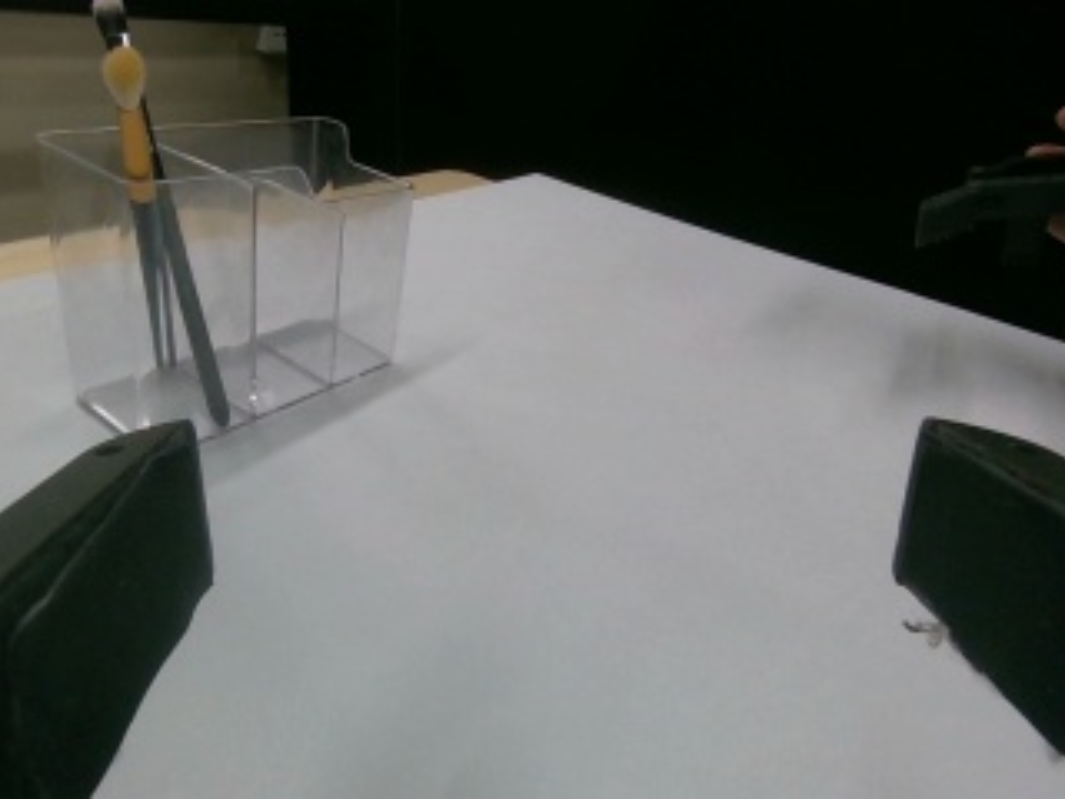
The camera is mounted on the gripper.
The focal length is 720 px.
the brush near 124,64/the organizer near 231,264 farther from lens = the organizer
the organizer near 231,264 span across = 13 centimetres
